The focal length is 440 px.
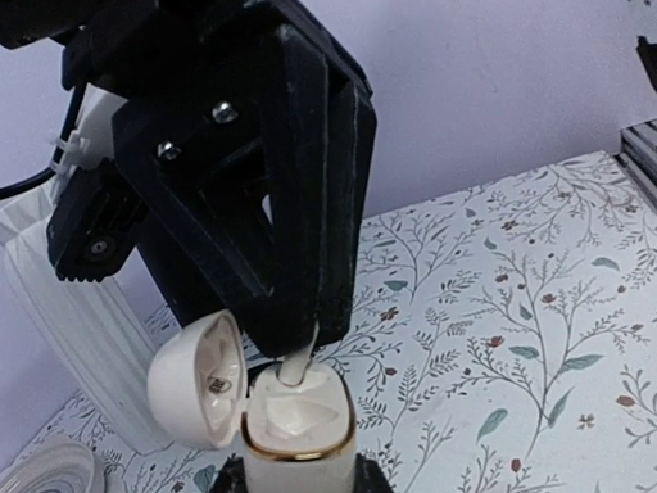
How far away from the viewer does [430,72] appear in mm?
560

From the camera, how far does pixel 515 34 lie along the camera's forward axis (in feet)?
1.650

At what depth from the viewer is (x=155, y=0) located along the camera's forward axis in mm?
89

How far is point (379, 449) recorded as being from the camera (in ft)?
0.812

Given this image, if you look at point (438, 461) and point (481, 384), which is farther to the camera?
point (481, 384)

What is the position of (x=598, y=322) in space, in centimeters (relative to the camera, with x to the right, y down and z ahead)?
(18.1, 4.9, 25.3)

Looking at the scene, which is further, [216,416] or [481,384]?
[481,384]

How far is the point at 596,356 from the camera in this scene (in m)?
0.230

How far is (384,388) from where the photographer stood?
0.983ft

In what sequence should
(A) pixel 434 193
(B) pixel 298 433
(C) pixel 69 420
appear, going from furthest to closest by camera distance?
(A) pixel 434 193 → (C) pixel 69 420 → (B) pixel 298 433

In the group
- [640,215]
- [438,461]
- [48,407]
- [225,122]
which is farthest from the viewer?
[48,407]

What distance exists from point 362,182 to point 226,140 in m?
0.042

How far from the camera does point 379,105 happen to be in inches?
23.66

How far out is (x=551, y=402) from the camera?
0.716ft

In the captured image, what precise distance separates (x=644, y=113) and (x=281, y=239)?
2.066ft

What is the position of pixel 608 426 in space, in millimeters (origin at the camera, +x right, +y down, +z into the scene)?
(148, 92, 184)

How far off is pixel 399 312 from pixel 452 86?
0.348m

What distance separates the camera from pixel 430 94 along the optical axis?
57.4 centimetres

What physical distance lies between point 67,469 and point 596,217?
0.562 m

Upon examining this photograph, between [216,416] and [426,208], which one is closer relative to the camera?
[216,416]

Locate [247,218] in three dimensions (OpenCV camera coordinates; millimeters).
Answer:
(-26, -9, 136)

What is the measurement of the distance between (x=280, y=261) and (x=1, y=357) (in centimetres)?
54.9

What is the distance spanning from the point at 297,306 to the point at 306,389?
22 mm
